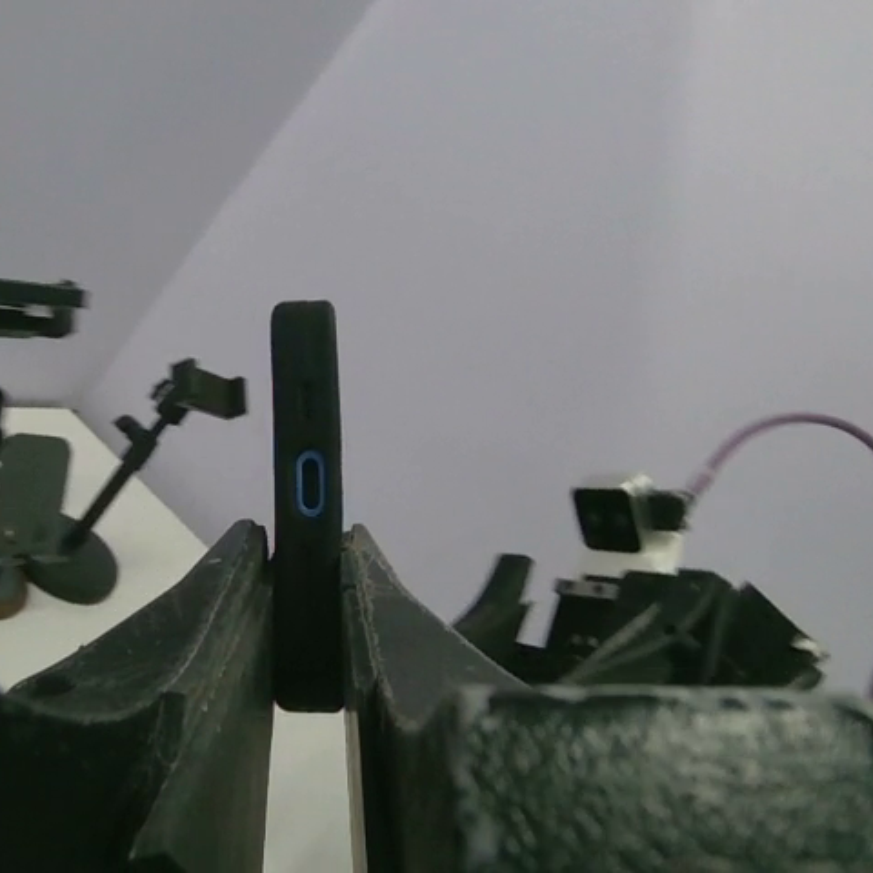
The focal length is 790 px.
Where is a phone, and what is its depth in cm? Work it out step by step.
Location: (302, 326)
Edges: (305, 302), (309, 711)
Size in pixels = √((309 − 305)² + (711 − 302)²) = 409 px
Physical size ≈ 6.7 cm
Distance from the camera = focal length × physical size / size in pixels = 790 × 6.7 / 409 = 12.9 cm
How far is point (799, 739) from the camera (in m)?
0.03
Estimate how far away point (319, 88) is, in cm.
94.5
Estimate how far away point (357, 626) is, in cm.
9.4
